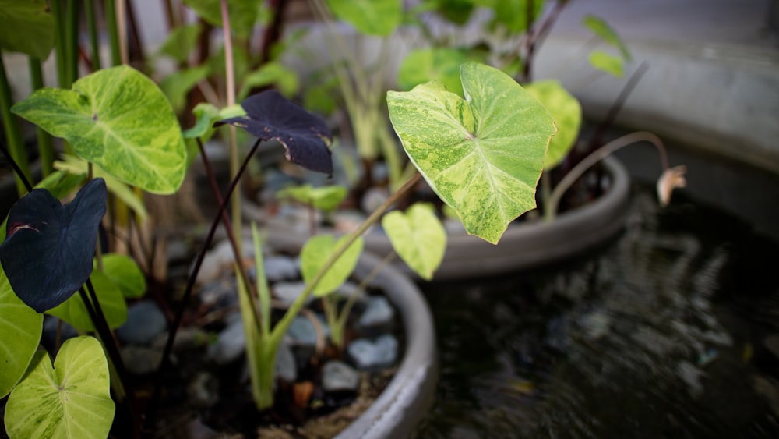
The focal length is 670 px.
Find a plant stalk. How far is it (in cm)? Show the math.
Position in the image: (190, 289)
Edge pixels: (146, 423), (258, 139)
Size in pixels = sqrt((258 - 146)^2 + (423 - 139)^2) = 305 px
True size ≈ 32.0 cm
Distance = focal length * true size / size in pixels = 670 * 32.0 / 305 = 70.3 cm
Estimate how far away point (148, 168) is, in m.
0.63
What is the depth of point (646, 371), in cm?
94.6
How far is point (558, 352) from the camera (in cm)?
99.7
